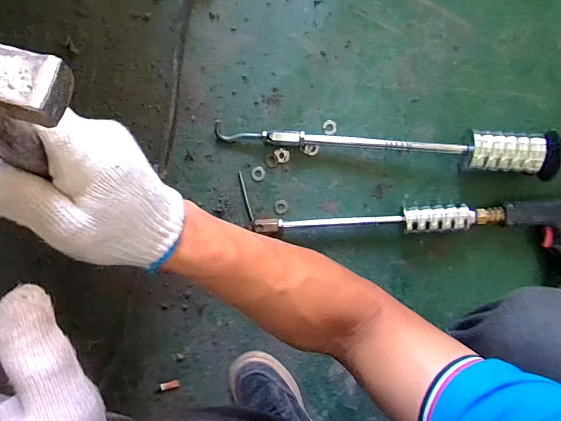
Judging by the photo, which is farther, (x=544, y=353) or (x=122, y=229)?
(x=544, y=353)

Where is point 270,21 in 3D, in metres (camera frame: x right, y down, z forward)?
(-0.017, -0.317, 0.668)

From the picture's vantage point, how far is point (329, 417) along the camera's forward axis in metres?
0.688

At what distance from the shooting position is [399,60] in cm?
65.2

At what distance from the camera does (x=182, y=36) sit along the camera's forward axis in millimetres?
677

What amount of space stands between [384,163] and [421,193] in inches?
3.15

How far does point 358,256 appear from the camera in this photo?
2.201ft

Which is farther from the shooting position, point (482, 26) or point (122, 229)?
point (482, 26)

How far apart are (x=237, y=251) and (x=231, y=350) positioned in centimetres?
45.1

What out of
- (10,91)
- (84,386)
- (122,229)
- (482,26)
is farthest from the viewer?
(482,26)

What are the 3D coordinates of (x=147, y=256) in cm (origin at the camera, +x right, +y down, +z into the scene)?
(-8.8, 3.0, 26.4)

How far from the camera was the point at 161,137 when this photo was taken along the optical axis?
682 mm

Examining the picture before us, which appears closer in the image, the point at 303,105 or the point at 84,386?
the point at 84,386

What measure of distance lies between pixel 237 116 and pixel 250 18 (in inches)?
6.46

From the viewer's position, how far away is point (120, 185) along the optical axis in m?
0.227

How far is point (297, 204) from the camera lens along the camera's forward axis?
0.682 m

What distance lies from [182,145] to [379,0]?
40.7 cm

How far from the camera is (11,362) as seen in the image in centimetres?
19.1

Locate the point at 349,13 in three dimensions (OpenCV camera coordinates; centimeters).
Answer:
(11.3, -32.2, 65.2)

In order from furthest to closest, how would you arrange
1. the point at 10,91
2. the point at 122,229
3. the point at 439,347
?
the point at 439,347 > the point at 122,229 > the point at 10,91

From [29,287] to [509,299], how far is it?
1.158ft

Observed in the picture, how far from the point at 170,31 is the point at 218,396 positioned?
63.3 centimetres

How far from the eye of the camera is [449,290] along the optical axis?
2.120 feet
